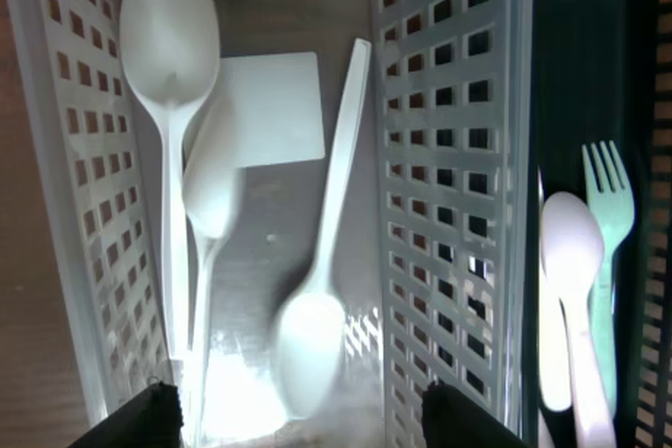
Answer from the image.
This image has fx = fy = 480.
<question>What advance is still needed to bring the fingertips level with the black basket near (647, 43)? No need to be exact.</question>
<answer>6 inches.</answer>
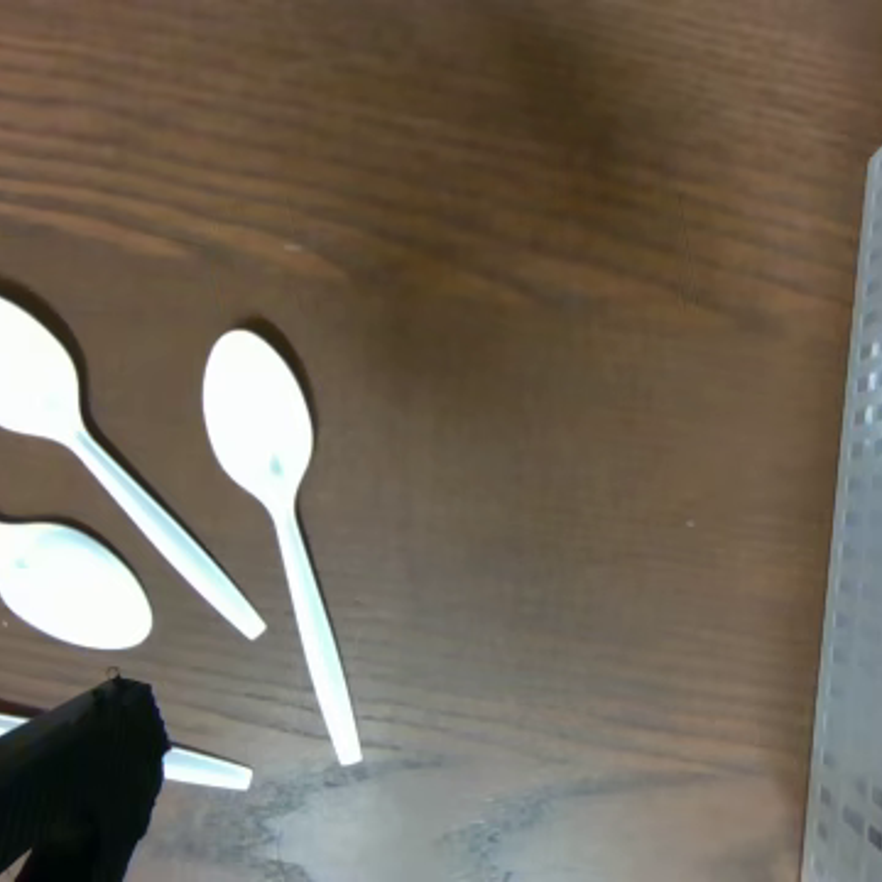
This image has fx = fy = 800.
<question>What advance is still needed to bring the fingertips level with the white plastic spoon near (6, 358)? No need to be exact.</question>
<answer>8 inches.</answer>
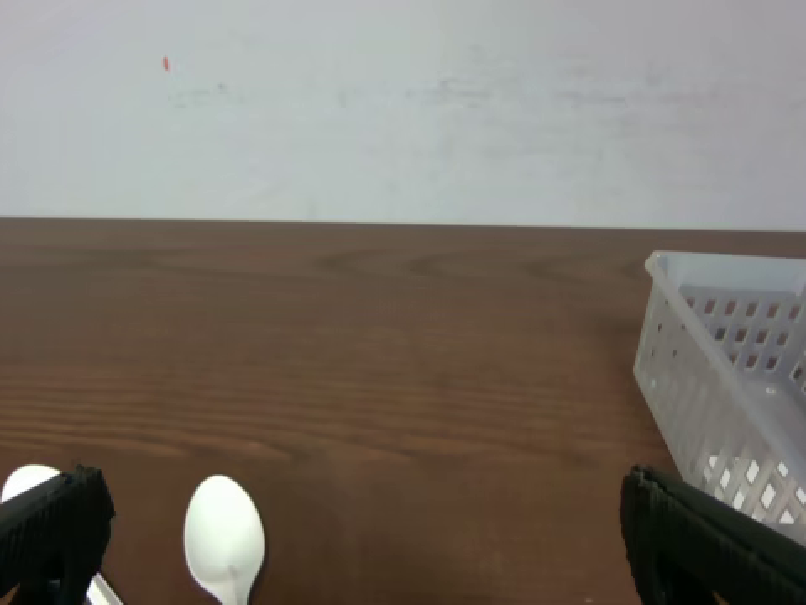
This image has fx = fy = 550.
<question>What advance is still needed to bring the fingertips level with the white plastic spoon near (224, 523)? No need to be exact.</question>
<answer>5 inches.</answer>
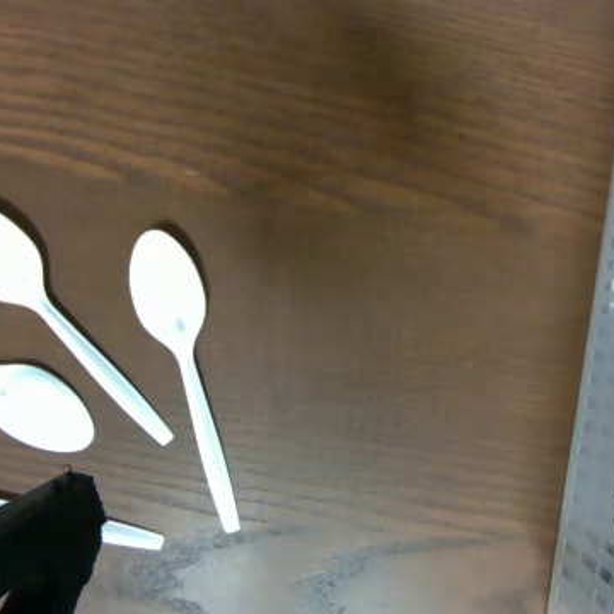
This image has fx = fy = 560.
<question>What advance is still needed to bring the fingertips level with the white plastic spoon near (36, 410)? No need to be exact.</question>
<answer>7 inches.</answer>
